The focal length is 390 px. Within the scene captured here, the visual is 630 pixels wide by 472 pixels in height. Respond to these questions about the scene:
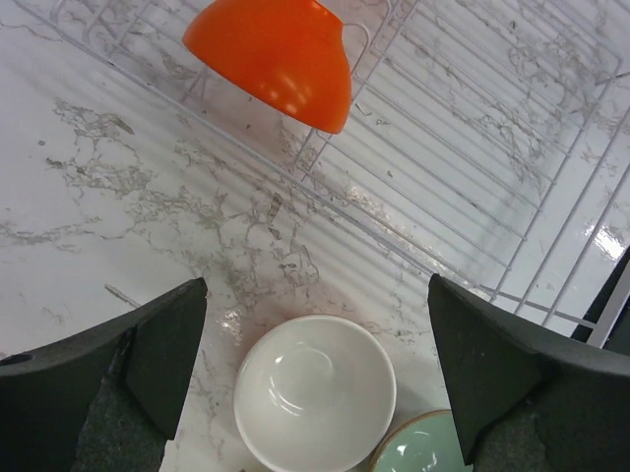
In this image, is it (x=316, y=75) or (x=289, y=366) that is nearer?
(x=316, y=75)

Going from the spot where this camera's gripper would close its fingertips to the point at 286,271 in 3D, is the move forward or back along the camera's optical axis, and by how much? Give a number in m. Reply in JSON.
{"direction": "forward", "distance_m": 0.175}

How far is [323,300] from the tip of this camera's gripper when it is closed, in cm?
18.4

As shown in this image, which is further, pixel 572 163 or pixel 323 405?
pixel 572 163

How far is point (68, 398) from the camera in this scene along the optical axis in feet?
0.225

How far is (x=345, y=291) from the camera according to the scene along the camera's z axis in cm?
33.2

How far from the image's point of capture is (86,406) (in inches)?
2.89

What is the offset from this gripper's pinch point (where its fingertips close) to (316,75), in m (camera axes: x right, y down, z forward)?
(-0.001, -0.108, 0.063)

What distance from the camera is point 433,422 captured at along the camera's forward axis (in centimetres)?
29.1

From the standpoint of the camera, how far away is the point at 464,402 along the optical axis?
0.113m

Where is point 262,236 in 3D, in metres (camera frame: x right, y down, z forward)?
(-0.049, -0.001, 0.321)

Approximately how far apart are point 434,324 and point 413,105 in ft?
0.838

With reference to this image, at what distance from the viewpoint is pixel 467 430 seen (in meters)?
0.110

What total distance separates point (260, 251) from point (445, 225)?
16.6 centimetres

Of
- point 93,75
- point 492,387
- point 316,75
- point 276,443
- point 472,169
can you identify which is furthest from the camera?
point 472,169

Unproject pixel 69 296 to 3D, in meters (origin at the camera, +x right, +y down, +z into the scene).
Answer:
(-0.196, 0.046, 0.297)

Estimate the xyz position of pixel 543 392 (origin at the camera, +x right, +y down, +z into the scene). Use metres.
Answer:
(0.042, 0.029, 0.072)

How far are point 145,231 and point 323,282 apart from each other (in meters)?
0.150

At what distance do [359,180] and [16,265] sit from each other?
279 mm

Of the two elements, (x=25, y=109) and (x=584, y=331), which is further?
(x=584, y=331)

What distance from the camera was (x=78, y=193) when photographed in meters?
0.299

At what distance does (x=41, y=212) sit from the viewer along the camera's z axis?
0.967ft

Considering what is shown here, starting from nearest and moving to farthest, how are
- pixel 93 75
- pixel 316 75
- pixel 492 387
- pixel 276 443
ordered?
pixel 492 387, pixel 316 75, pixel 276 443, pixel 93 75

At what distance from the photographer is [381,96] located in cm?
33.9

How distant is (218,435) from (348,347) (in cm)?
13.3

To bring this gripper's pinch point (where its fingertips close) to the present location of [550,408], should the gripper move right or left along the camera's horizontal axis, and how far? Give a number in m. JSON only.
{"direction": "right", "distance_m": 0.044}

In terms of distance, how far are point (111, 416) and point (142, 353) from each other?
17 mm
